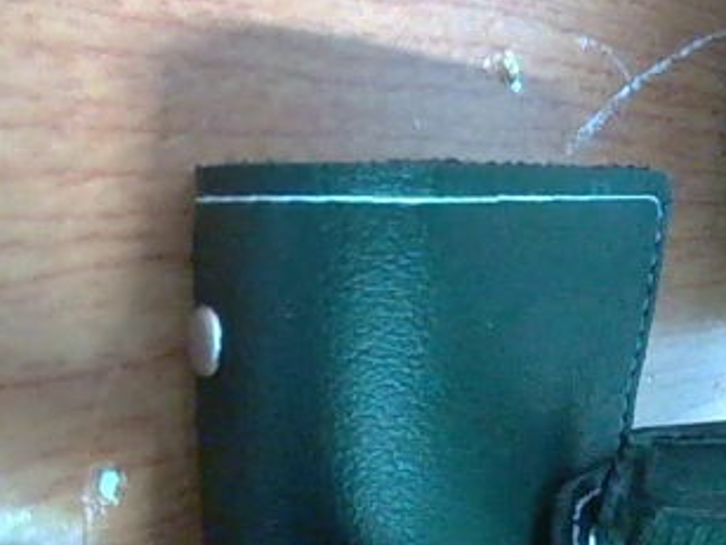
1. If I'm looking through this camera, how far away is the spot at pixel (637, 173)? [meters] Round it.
0.11 m
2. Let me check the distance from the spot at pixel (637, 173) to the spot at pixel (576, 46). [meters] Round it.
0.02 m
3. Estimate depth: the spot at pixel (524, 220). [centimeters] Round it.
9 cm
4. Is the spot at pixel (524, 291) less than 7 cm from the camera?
no
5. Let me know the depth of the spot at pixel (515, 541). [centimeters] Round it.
10 cm
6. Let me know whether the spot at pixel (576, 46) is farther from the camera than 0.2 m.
no
